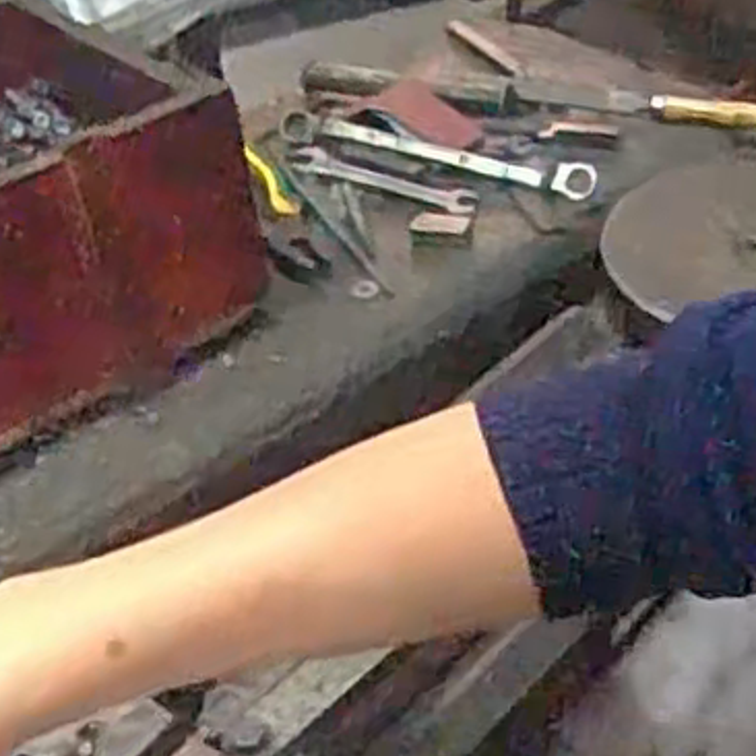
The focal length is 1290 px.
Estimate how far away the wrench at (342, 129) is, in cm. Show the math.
Edges: (280, 127), (596, 184)
True size across the line of sight ~ 23.2 cm
Apparent size = sqrt((596 - 280)**2 + (184 - 127)**2) = 321 px
Distance from the camera = focal length * true size / apparent size = 1290 * 23.2 / 321 = 93.2 cm
